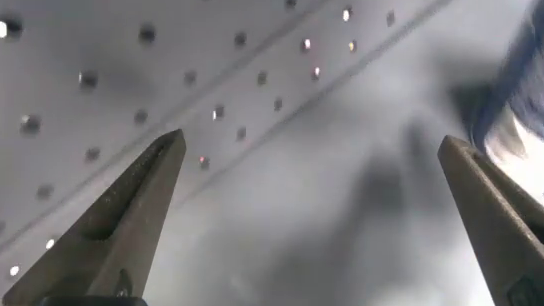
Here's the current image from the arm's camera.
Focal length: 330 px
Let me know whether the surface at (127,13) is farther from the camera than 6 centimetres.
Answer: Yes.
How far into the scene is the surface at (519,295), counting from the camera? Answer in a sentence.
Answer: The depth at the surface at (519,295) is 7.9 centimetres.
Estimate how far from the lens the surface at (47,176) is. Answer in a sentence.
Answer: The depth of the surface at (47,176) is 13.4 centimetres.
Depth reading at the surface at (410,86)? Answer in a sentence.
Answer: Along the camera's viewing axis, the surface at (410,86) is 17.0 centimetres out.
For this image, determine the depth of the surface at (519,221). Answer in a sentence.
Answer: In camera coordinates, the surface at (519,221) has a depth of 8.2 centimetres.
Find the depth of the surface at (132,175). Answer in a sentence.
Answer: From the viewpoint of this photo, the surface at (132,175) is 10.0 centimetres away.
